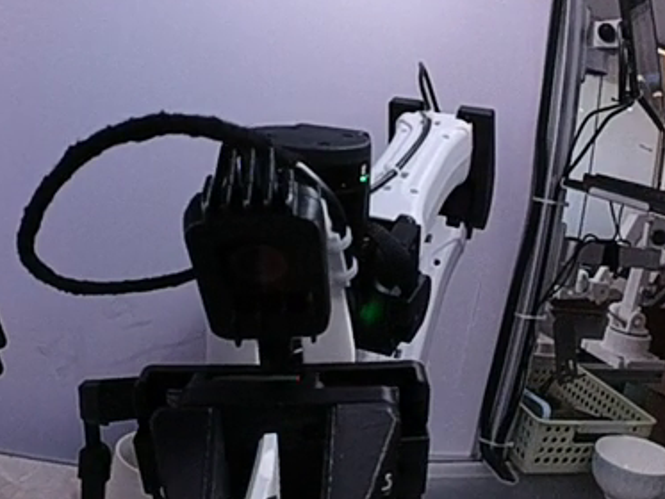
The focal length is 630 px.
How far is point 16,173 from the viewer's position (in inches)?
24.67

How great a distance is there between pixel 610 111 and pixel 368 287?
20.73 inches

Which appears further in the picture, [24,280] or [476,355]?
[476,355]

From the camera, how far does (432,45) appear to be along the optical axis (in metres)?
0.700

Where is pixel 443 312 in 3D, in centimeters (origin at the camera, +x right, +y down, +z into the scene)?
(13.6, 7.8, 76.7)

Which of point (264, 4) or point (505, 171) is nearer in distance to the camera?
point (264, 4)

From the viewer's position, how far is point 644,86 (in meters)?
0.621

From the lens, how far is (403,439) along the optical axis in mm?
204

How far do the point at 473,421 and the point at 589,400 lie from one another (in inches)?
9.83

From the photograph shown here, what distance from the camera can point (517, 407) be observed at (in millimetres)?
795

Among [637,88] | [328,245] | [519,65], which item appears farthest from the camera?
[519,65]

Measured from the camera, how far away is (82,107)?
63.0 centimetres

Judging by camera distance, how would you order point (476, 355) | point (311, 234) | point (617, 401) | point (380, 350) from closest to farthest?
point (311, 234), point (380, 350), point (476, 355), point (617, 401)

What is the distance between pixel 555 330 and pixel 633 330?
490 millimetres

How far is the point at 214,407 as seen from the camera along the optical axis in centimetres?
18.9

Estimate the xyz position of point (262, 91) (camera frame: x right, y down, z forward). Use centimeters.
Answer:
(-7.4, -17.2, 66.9)

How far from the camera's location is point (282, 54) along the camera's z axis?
2.183 feet

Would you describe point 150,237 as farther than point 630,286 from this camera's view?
No

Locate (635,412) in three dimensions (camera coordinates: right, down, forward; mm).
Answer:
(449, 239, 837)

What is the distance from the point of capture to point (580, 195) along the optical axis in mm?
785

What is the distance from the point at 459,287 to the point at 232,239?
2.096ft

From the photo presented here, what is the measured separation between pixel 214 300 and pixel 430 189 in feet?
0.945

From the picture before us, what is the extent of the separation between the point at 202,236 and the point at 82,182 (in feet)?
1.802
